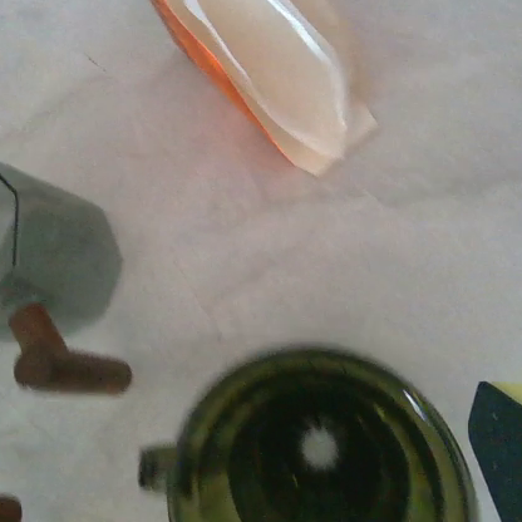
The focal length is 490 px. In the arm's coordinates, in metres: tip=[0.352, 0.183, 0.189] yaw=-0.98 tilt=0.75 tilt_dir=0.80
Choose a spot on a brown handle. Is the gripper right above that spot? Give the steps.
Brown handle: pixel (5, 503)
Going straight down, the gripper lands at: (279, 382)
Gap right in the picture ~ -0.140 m
Gap up in the picture ~ -0.059 m
Picture right, in the arm's axes = (cos(yaw), sin(yaw)) = (cos(-0.98), sin(-0.98)) = (0.557, -0.830)
Picture up, in the arm's axes = (-sin(yaw), cos(yaw)) = (0.830, 0.557)
Move = gap right * picture right + gap up * picture up = -0.140 * (0.557, -0.830) + (-0.059) * (0.830, 0.557) = (-0.127, 0.083) m
New position = tip + move = (0.352, 0.183) + (-0.127, 0.083) = (0.225, 0.266) m
Distance to move = sqrt((-0.127)**2 + 0.083**2) = 0.152 m
Lined up (within 0.02 m)? 0.152 >= 0.02, so no
